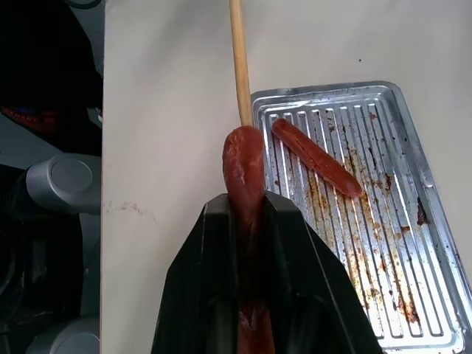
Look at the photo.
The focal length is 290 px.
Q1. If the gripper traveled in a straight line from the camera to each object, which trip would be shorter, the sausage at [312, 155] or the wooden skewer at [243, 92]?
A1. the wooden skewer

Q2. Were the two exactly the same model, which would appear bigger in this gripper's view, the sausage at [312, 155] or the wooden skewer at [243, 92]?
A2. the wooden skewer

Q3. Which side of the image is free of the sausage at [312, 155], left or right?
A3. left

